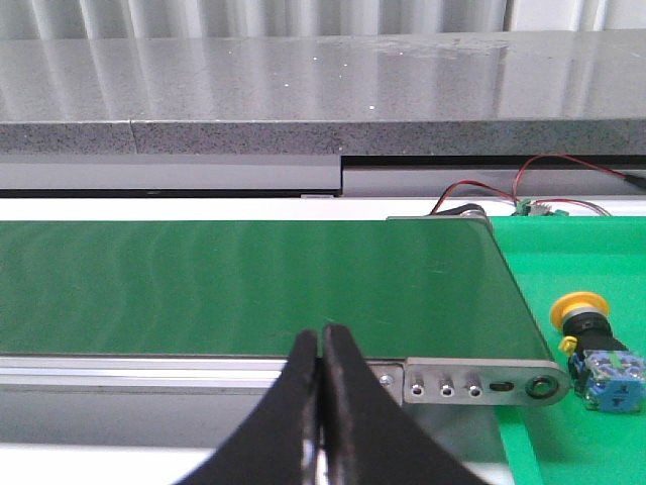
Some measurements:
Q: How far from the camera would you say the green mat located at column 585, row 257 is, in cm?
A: 45.1 cm
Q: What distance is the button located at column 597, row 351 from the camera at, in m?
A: 0.311 m
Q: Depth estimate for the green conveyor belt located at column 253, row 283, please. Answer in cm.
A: 31.9 cm
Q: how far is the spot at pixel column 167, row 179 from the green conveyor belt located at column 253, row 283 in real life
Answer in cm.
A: 31.6 cm
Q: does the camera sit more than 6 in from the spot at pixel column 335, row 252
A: Yes
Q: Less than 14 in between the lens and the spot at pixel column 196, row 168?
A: No
